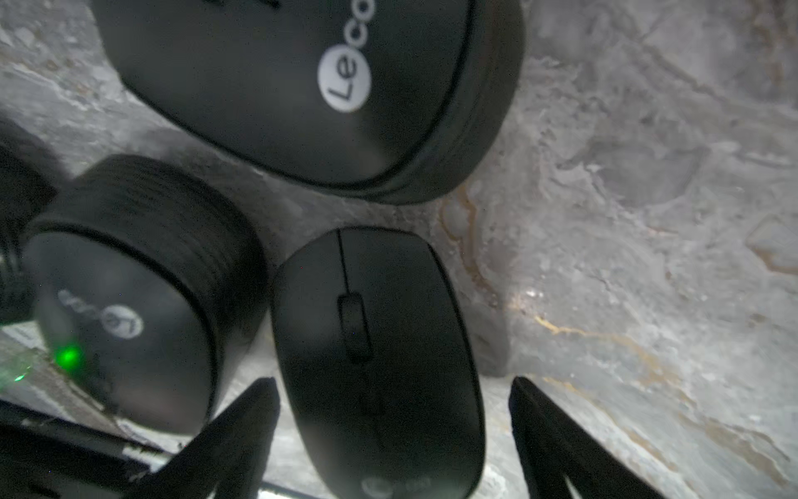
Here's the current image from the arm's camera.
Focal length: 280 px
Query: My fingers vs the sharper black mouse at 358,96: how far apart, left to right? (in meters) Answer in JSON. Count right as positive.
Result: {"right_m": -0.006}
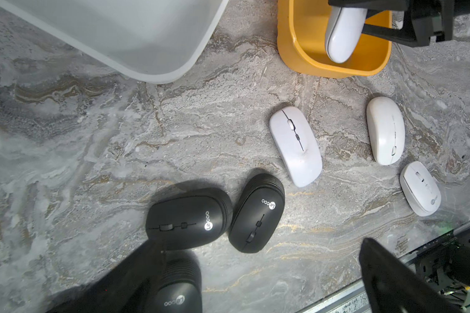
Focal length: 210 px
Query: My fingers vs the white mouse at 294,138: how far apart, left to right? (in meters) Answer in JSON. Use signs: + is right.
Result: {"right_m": 0.043}
